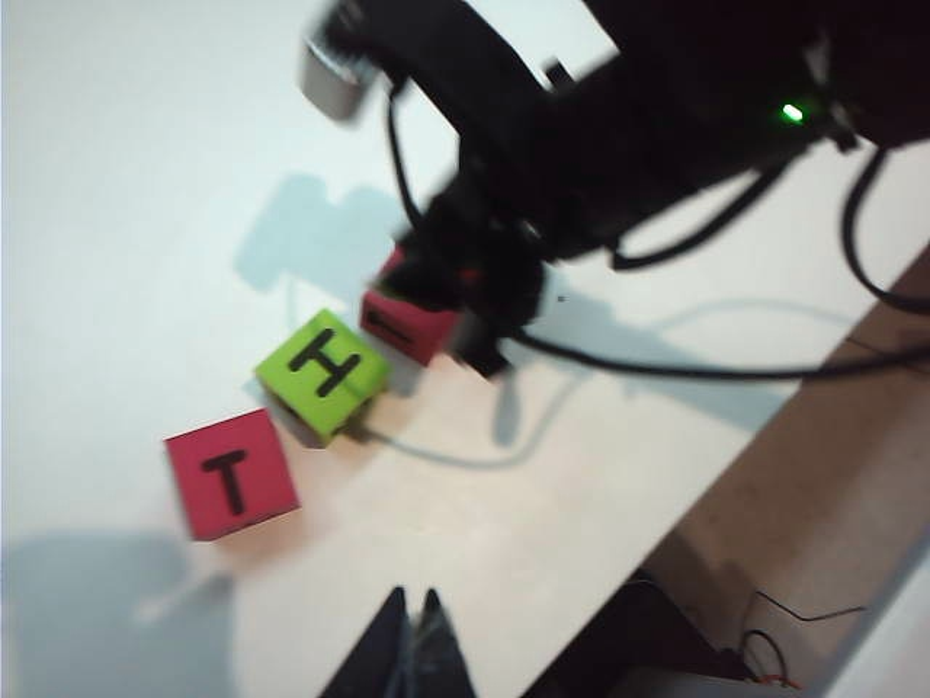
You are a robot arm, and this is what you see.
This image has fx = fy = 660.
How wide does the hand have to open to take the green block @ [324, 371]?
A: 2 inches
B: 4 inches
A
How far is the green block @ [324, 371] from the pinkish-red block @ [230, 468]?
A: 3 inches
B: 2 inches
A
